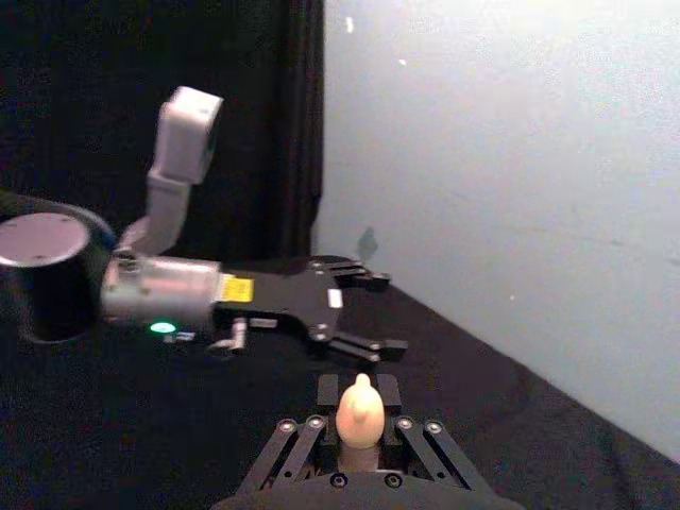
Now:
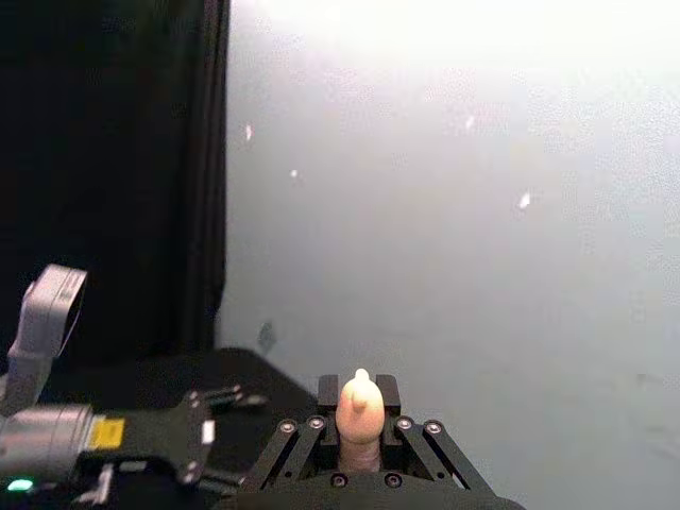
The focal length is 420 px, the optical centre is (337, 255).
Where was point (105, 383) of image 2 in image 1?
hidden
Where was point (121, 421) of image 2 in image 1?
[250, 280]
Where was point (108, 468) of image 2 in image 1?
[241, 321]
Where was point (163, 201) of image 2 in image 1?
[260, 106]
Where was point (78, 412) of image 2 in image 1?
[209, 267]
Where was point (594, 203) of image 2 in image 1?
out of view
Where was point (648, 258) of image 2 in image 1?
out of view
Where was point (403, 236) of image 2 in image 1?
[541, 113]
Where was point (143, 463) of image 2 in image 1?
[274, 321]
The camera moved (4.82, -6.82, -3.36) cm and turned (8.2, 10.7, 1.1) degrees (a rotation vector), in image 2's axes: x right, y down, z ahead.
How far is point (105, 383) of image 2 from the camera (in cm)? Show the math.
Same point in image 1: hidden, so can't triangulate
Estimated depth ≈ 69.6 cm
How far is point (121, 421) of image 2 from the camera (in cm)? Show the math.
Same point in image 1: (250, 280)
Lens distortion: small
Corrected for the turn = (250, 280) rotated by (-8.2, -10.7, -1.1) degrees = (162, 347)
Shift in y = 347 - 421 = -74 px
Pixels from centre = 347 - 255 = 92 px
Depth = (focal length · move down - pixels from centre · move ahead) / shift = (420 · (-6.82) - 92 · (-3.36)) / (-74) = (-2864.4 - (-309.12)) / (-74) = -2555.28 / (-74) = 34.5 cm
